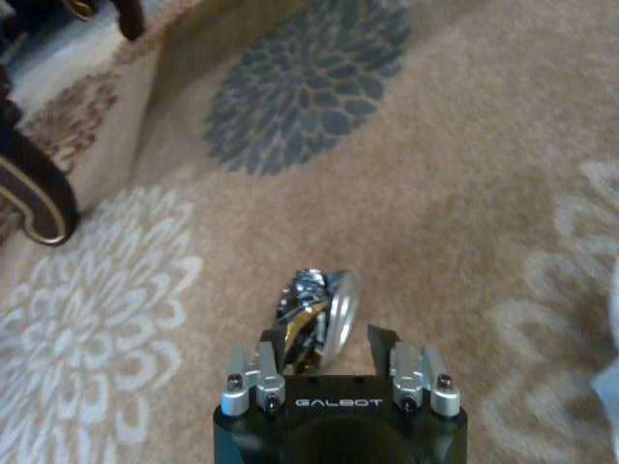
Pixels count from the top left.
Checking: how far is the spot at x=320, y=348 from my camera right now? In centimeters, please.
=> 25.3
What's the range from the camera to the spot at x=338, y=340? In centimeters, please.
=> 25.3
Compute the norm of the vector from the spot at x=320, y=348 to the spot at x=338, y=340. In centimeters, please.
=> 1.5
